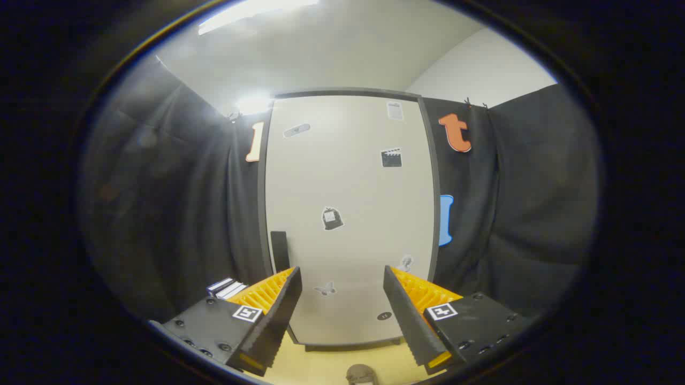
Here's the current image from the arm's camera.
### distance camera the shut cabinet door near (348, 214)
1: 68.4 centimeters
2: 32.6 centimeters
2

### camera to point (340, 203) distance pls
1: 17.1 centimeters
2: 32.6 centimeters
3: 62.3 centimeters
2

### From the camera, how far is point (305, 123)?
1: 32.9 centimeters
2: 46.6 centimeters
1

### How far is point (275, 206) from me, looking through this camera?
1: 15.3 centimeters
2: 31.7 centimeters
2

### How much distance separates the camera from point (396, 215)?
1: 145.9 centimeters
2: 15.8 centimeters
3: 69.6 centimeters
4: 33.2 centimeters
4

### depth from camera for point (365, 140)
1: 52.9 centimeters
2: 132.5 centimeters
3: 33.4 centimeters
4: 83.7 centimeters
3

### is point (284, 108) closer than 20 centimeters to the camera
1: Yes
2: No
2

